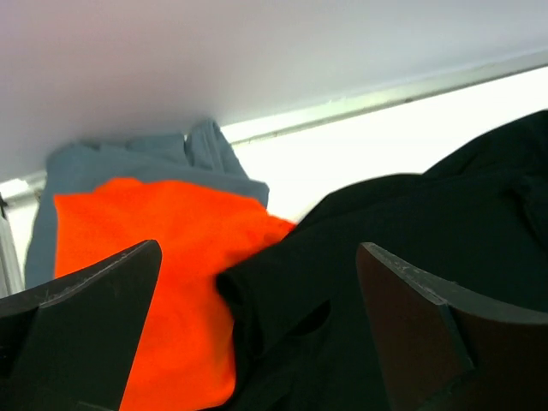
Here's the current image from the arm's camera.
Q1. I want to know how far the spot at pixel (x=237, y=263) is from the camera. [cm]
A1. About 27.2 cm.

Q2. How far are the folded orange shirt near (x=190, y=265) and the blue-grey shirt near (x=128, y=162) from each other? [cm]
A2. About 13.5 cm.

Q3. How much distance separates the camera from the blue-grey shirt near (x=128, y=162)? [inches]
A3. About 12.9 in.

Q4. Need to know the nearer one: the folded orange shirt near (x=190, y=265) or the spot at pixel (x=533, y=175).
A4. The folded orange shirt near (x=190, y=265).

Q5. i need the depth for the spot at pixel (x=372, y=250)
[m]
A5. About 0.131 m.

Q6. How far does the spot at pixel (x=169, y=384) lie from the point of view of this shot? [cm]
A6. About 24.5 cm.

